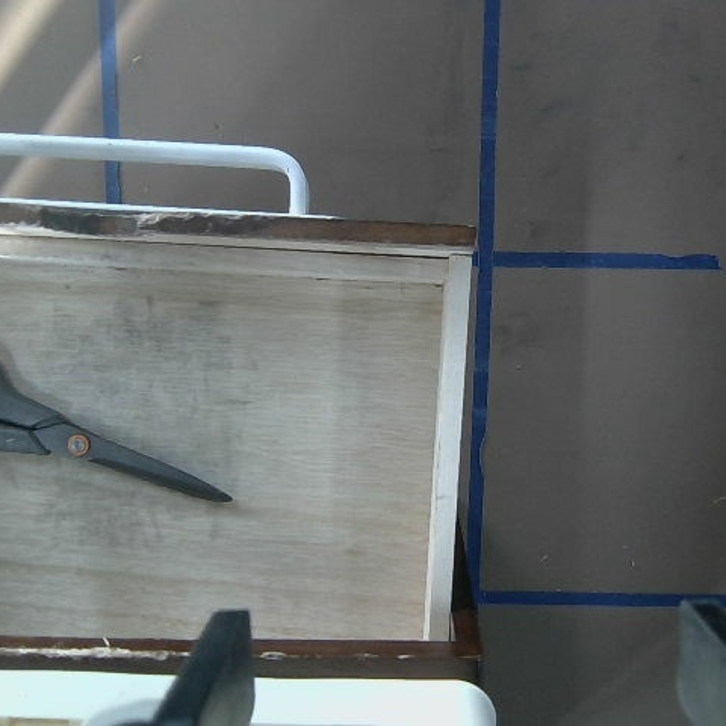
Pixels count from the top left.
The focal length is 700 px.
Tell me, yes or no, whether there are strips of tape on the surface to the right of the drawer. Yes, there are.
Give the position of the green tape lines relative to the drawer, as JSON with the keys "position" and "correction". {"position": "to the right of the drawer and beyond its far edge", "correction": "the tape lines are blue, not green"}
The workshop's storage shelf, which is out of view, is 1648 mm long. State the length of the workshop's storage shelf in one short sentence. The storage shelf is 1648 mm long.
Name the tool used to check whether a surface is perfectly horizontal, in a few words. A spirit level
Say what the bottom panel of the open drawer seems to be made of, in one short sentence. It seems to be made of light-coloured wood.
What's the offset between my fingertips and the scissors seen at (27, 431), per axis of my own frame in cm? 20.5 centimeters left / 0.5 centimeters up / 19.1 centimeters forward
